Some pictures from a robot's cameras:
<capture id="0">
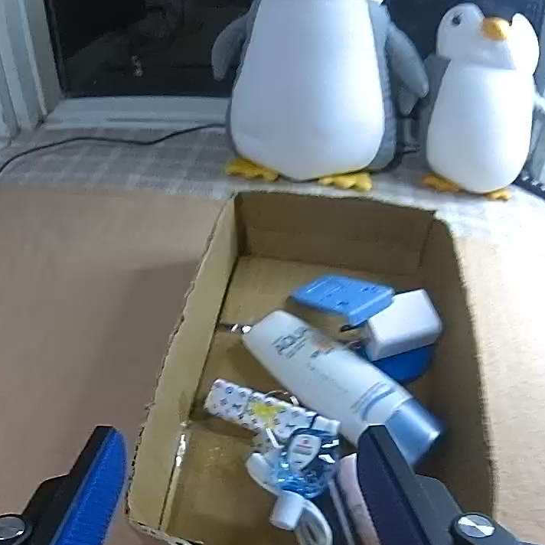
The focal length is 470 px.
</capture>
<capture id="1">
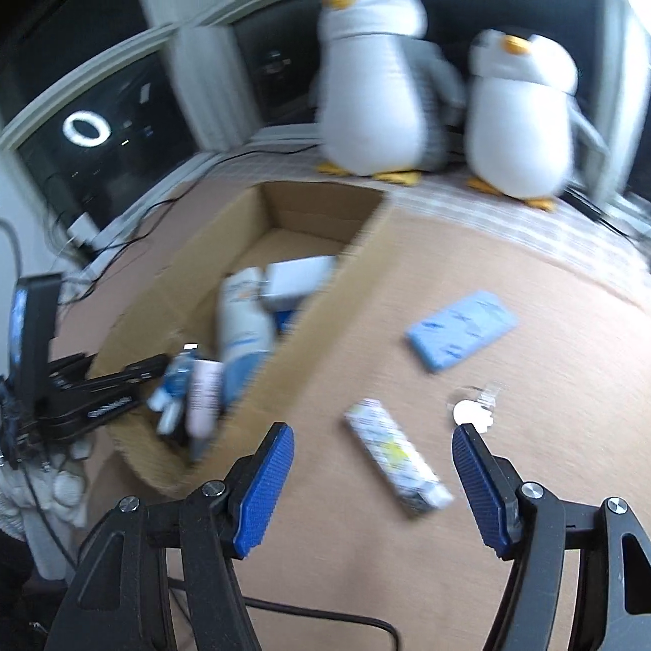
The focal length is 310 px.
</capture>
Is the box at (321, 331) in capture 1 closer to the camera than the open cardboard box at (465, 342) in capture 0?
Yes.
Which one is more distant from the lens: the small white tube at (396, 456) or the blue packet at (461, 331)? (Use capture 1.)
The blue packet.
